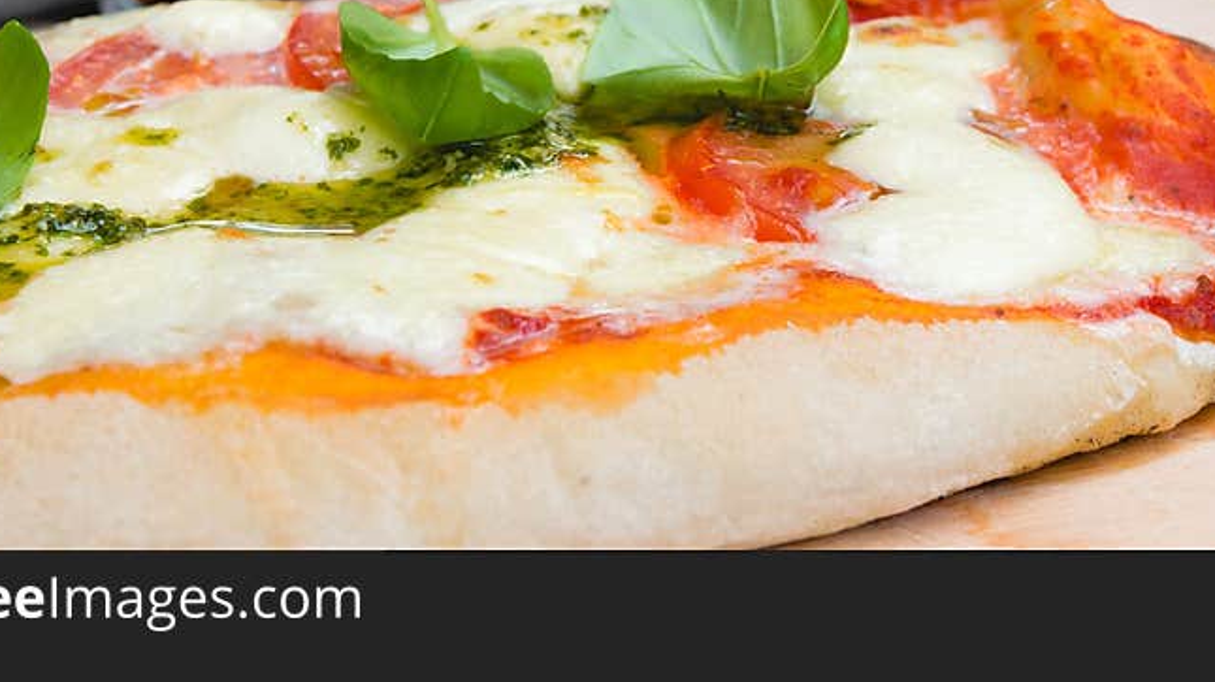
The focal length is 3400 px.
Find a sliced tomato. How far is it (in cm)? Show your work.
Pixel: (153, 72)
Opposite edges: (51, 78), (285, 64)
Apparent size = sqrt((285 - 51)^2 + (78 - 64)^2) = 234 px
Physical size: about 3.4 cm
Depth = focal length * physical size / apparent size = 3400 * 3.4 / 234 = 49.4 cm
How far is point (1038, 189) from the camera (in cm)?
45.4
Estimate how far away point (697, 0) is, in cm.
47.5
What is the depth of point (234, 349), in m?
0.417
